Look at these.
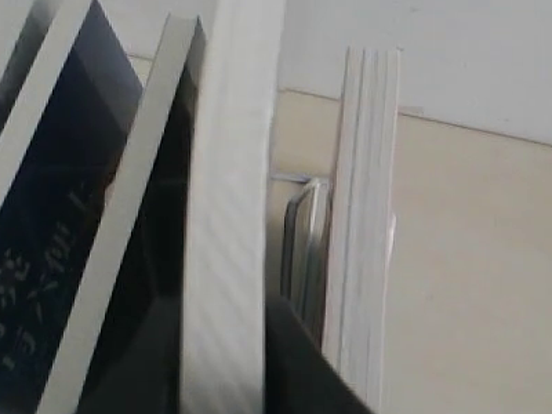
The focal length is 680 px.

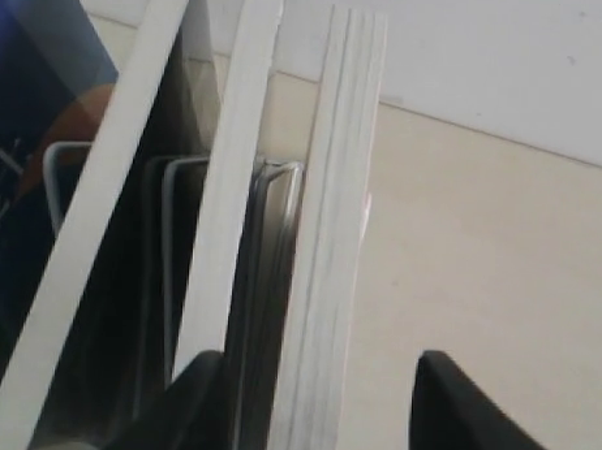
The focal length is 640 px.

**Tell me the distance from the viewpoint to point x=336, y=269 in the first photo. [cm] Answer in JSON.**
{"answer_cm": 19.2}

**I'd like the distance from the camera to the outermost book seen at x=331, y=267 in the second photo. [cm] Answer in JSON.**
{"answer_cm": 15.9}

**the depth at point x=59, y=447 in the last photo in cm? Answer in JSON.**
{"answer_cm": 16.4}

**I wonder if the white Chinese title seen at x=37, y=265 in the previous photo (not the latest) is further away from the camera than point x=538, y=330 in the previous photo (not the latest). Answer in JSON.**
{"answer": false}

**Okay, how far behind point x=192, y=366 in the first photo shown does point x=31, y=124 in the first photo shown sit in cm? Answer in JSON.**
{"answer_cm": 12.7}

